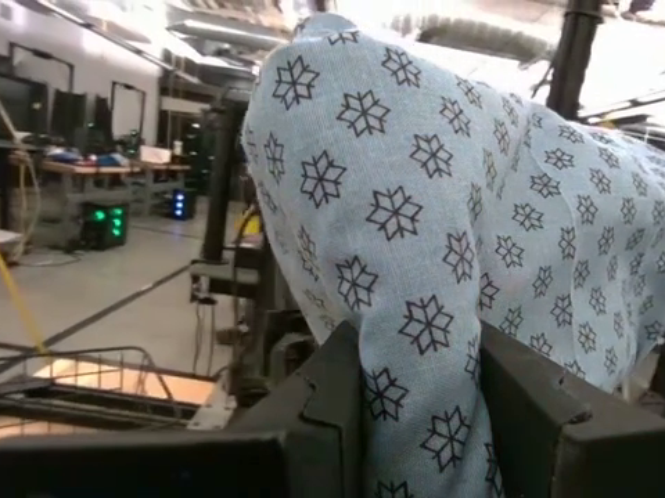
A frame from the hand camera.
<question>i need the depth for the surface at x=114, y=231
[metres]</question>
<answer>5.15 metres</answer>
<question>Please report the distance between the lens and the surface at x=35, y=181. [metres]</question>
<answer>4.48 metres</answer>
<question>Which is closest to the camera between the surface at x=471, y=35 and the surface at x=3, y=346?</question>
<answer>the surface at x=3, y=346</answer>
<question>The surface at x=583, y=407 — depth (metres)?</question>
<answer>0.06 metres</answer>
<question>Find the real distance, not the image one, between the surface at x=3, y=346 and the surface at x=125, y=331. [metres]</question>
<answer>0.65 metres</answer>
<question>How far is the surface at x=125, y=331 from me, looking through this camera (metres)?</question>
<answer>3.15 metres</answer>
